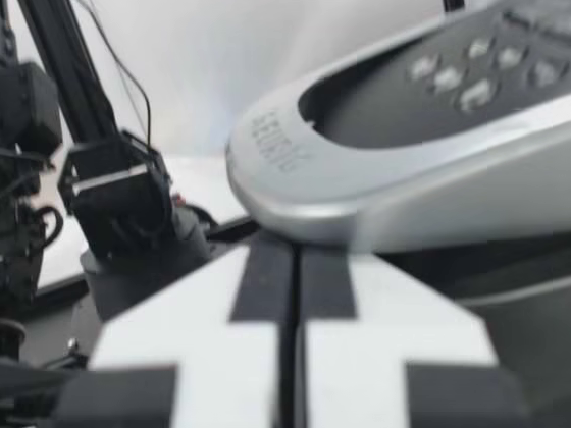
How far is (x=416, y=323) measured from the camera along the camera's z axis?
0.072 meters

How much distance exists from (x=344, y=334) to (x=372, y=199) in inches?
1.31

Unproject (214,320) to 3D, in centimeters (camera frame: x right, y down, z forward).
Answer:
(-0.8, 1.2, 7.4)

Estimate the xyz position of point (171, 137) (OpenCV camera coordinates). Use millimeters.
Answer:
(-164, -111, 946)

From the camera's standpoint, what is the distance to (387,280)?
84mm

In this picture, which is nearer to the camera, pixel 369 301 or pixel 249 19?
pixel 369 301

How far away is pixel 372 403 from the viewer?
0.196ft

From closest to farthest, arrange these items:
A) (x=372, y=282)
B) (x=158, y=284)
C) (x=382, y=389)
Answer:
(x=382, y=389)
(x=372, y=282)
(x=158, y=284)

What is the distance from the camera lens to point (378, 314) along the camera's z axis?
0.244 feet

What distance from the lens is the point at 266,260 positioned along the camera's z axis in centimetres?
9.0

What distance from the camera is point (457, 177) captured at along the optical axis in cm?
9.7

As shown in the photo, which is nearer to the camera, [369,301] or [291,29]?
[369,301]

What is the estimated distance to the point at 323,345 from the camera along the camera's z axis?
6.8 cm

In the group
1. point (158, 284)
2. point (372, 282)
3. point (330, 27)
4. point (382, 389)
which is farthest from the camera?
point (330, 27)

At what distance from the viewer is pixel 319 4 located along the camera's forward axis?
32.47 inches

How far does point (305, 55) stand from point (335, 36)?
4.8 centimetres

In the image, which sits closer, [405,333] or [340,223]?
[405,333]

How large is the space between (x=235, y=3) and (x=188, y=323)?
81.9 cm

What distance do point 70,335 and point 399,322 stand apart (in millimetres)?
675

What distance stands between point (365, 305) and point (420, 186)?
28 mm

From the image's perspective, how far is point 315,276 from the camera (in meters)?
0.085

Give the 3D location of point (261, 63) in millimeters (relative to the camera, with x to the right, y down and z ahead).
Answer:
(-32, -201, 875)
